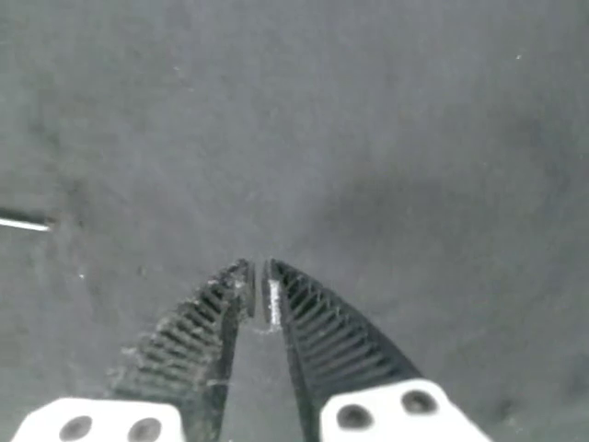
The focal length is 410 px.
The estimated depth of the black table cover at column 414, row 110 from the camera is 15 cm.
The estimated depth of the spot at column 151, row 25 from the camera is 13 cm.
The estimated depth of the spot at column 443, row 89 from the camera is 15 cm.
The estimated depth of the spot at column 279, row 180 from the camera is 15 cm.
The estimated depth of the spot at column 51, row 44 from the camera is 13 cm.
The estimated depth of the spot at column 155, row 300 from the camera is 16 cm.
